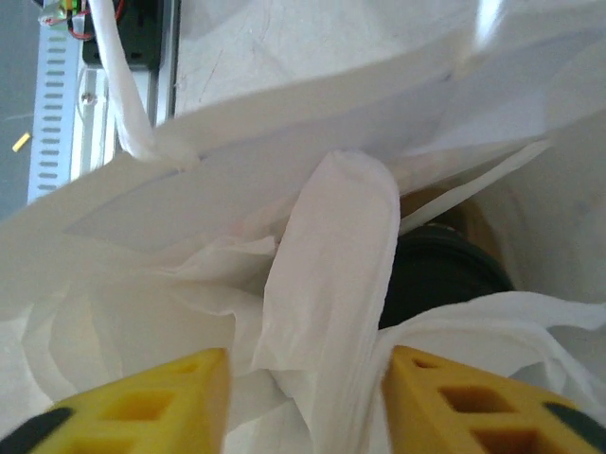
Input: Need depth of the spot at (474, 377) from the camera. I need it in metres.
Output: 0.072 metres
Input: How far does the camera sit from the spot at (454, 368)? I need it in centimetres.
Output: 7.6 centimetres
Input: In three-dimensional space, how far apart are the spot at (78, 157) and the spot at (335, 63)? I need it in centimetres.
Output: 25.5 centimetres
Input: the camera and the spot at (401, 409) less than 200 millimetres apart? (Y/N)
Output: Y
